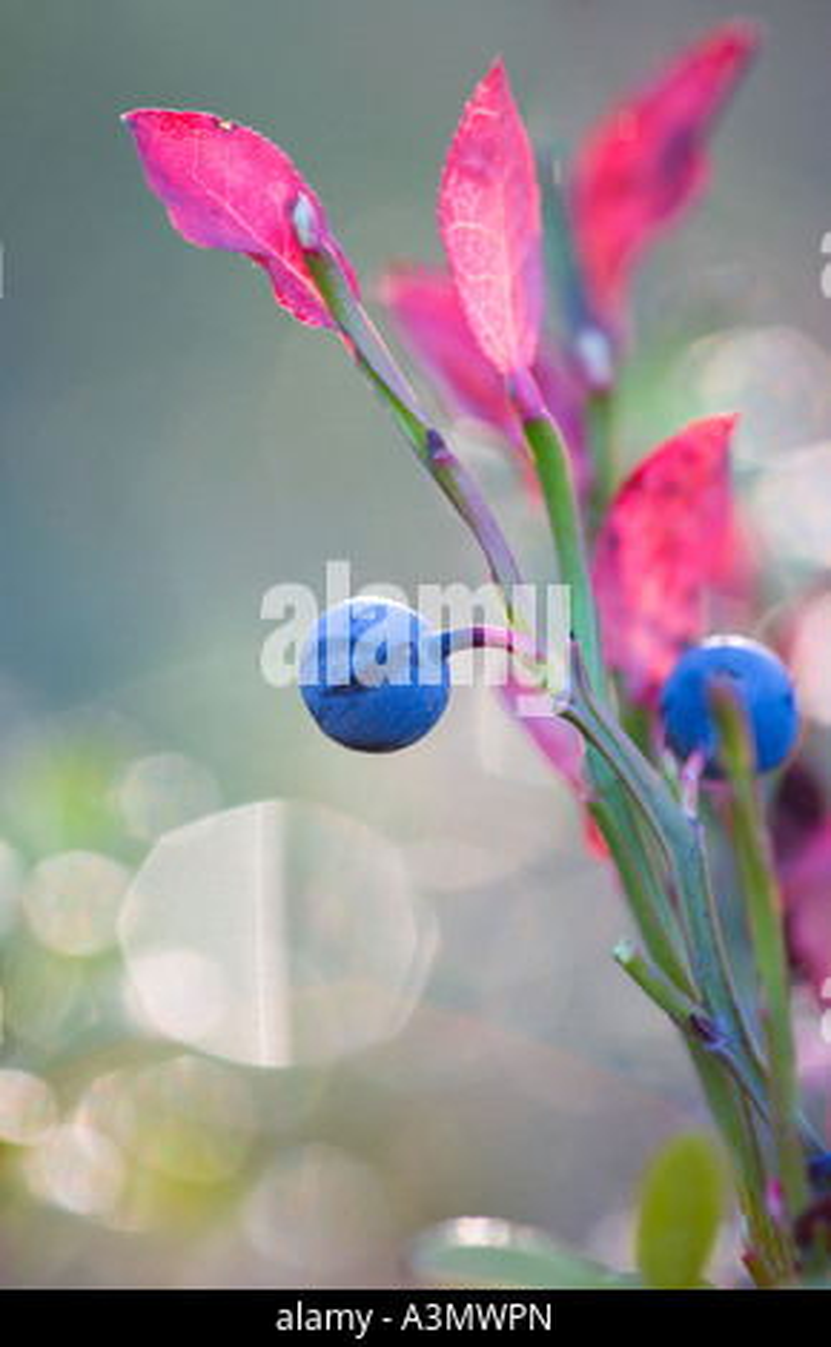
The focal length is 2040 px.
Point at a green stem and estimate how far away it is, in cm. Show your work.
Position in the image: (763, 941)
Edges: (729, 689), (798, 1210)
Size in the image = sqrt((798 - 729)**2 + (1210 - 689)**2) = 526 px
Physical size ~ 2.5 cm
Distance = focal length * physical size / size in the image = 2040 * 2.5 / 526 = 9.7 cm
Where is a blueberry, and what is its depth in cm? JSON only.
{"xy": [373, 674], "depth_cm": 11.1}
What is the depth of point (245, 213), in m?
0.111
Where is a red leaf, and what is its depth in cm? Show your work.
Position in the image: (494, 224)
Edges: (497, 58), (505, 374)
Size in the image = sqrt((505 - 497)**2 + (374 - 58)**2) = 316 px
Physical size ~ 1.8 cm
Distance = focal length * physical size / size in the image = 2040 * 1.8 / 316 = 11.6 cm
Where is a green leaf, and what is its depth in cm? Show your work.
Position in the image: (500, 1259)
Edges: (411, 1248), (623, 1279)
Size in the image = sqrt((623 - 411)**2 + (1279 - 1248)**2) = 214 px
Physical size ~ 1.0 cm
Distance = focal length * physical size / size in the image = 2040 * 1.0 / 214 = 9.5 cm
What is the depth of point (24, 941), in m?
0.158
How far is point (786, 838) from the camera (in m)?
0.135
